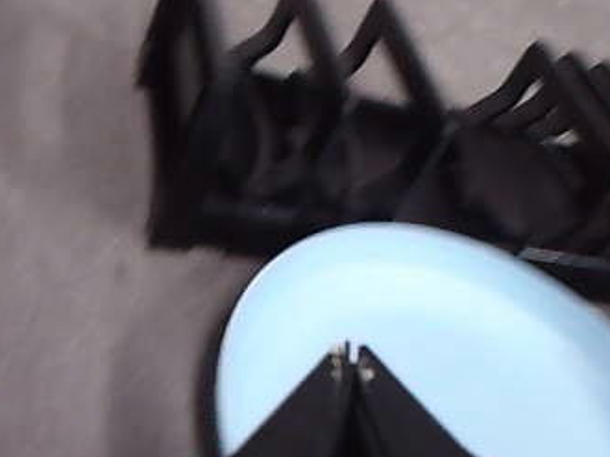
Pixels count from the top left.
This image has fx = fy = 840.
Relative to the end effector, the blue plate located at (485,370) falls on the right.
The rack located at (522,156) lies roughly 32.4 cm from the fingertips.
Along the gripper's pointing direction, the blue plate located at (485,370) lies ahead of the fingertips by 18.5 cm.
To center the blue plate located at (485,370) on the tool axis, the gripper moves 5.5 cm to the right and 11.3 cm down.
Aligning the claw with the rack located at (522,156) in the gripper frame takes 9.0 cm to the right and 5.8 cm down.
